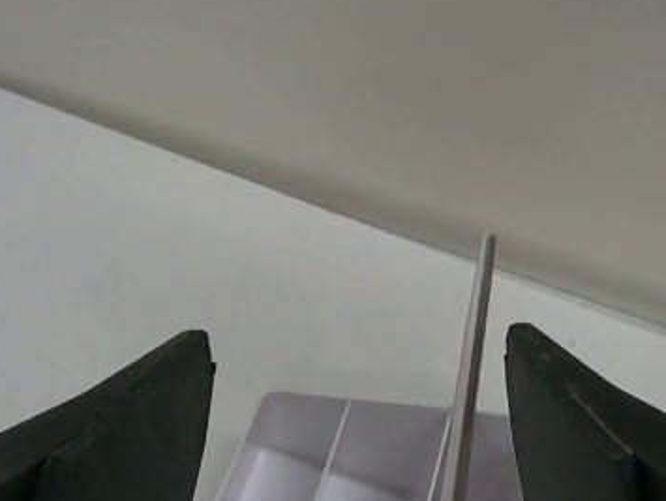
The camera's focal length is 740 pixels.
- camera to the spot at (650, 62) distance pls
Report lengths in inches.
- It's roughly 16.2 in from the lens.
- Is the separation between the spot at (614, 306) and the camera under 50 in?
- yes
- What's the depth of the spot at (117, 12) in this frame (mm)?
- Maybe 530 mm.
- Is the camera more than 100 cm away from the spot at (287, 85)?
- no
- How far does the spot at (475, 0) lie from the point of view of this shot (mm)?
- Maybe 422 mm.
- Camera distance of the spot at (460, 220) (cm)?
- Maybe 56.4 cm.
